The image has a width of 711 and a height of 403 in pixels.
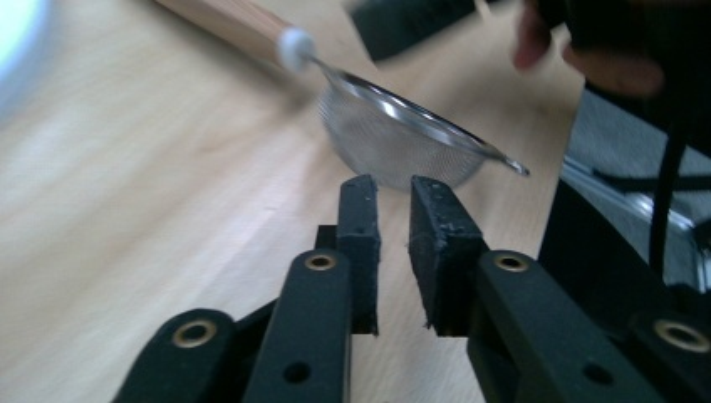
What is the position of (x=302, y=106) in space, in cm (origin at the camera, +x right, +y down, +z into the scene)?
(-2.3, -4.1, 15.9)

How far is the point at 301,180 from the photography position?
138 millimetres

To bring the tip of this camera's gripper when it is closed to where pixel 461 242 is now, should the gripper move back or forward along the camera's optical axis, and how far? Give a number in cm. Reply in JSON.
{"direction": "back", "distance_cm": 4.4}

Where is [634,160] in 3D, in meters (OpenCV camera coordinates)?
(0.982, -0.145, 1.270)

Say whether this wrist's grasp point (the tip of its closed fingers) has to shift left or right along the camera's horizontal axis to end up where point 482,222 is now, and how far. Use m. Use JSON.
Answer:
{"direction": "right", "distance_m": 0.041}

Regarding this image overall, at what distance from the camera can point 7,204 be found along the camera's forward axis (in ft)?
0.361

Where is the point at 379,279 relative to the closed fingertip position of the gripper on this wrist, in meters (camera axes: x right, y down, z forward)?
(-0.001, 0.019, 0.010)

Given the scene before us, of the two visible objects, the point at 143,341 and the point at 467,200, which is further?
the point at 467,200

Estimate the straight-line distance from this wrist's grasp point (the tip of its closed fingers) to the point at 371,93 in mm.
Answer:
42

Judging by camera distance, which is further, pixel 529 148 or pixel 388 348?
pixel 529 148

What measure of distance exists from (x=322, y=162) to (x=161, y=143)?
0.060 m

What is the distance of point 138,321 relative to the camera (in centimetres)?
10.1

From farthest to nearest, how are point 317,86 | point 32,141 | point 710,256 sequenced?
1. point 710,256
2. point 317,86
3. point 32,141

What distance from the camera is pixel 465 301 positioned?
0.072 m

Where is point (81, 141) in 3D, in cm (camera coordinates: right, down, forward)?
(-9.6, -2.1, 12.7)

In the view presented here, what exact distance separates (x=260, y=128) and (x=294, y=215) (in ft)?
0.139

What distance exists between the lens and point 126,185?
0.121 meters

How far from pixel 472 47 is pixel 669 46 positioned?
103 millimetres

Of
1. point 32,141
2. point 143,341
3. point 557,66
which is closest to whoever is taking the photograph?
point 143,341

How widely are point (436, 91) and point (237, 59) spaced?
0.098 m

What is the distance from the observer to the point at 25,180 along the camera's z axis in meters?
0.115

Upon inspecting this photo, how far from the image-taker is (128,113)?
0.137 metres

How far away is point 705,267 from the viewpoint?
1078 millimetres

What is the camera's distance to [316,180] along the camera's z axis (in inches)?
5.48

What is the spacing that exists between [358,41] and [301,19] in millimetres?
33

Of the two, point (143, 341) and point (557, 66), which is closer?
point (143, 341)

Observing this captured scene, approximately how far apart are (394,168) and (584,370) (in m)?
0.091
